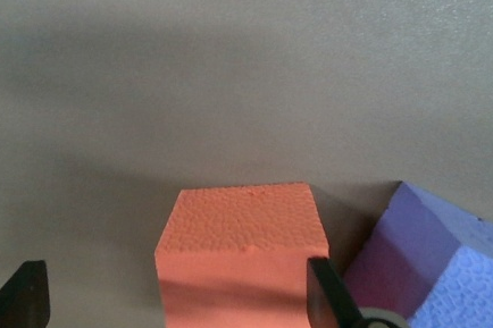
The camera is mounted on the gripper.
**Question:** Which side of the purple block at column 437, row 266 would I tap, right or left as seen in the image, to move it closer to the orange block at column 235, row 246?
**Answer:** right

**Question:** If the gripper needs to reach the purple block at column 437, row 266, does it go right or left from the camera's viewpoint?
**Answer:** right

